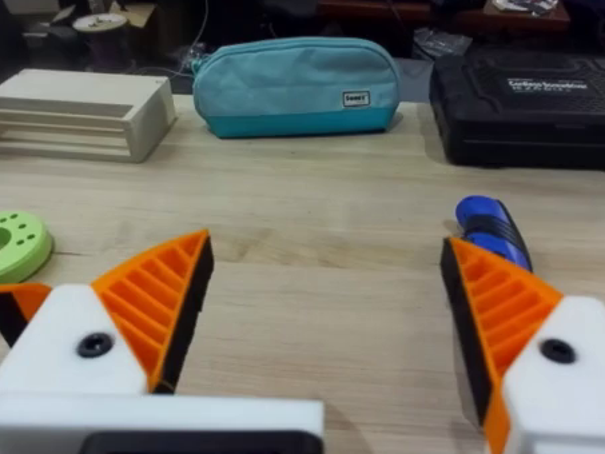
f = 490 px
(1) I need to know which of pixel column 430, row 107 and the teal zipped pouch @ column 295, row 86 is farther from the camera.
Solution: pixel column 430, row 107
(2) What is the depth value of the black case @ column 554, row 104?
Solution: 19.6 inches
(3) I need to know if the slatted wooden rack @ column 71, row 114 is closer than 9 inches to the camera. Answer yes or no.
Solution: no
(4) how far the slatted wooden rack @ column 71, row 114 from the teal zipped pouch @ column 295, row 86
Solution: 9.7 inches
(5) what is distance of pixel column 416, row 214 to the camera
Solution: 18.1 inches
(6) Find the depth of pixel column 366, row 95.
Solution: 22.1 inches
